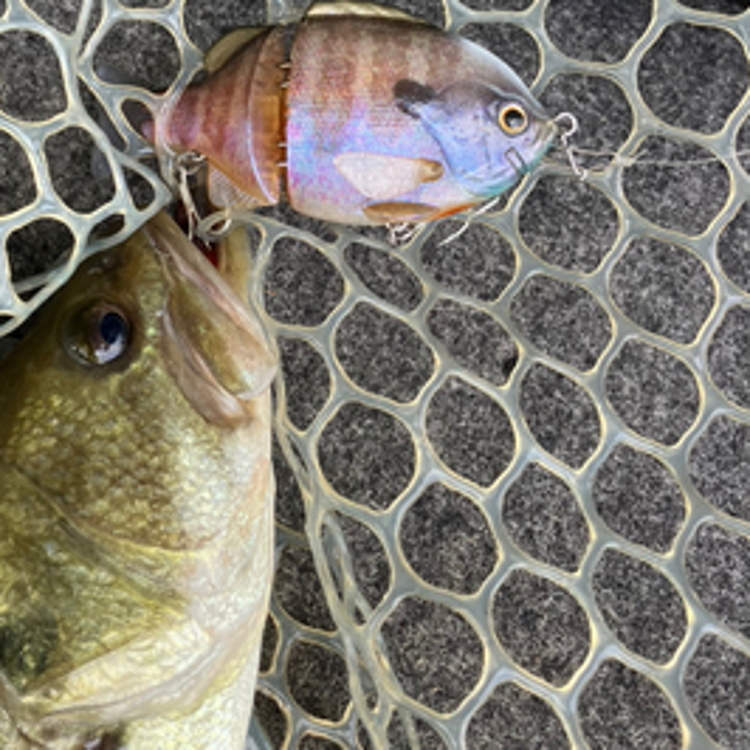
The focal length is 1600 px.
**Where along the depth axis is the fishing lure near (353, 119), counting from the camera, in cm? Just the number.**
44.6

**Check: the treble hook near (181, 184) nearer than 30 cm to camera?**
No.

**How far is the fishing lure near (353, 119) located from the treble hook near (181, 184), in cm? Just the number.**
5.8

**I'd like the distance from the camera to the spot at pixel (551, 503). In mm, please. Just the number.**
622

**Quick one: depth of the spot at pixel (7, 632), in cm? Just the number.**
43.9

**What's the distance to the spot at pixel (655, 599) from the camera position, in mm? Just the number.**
625

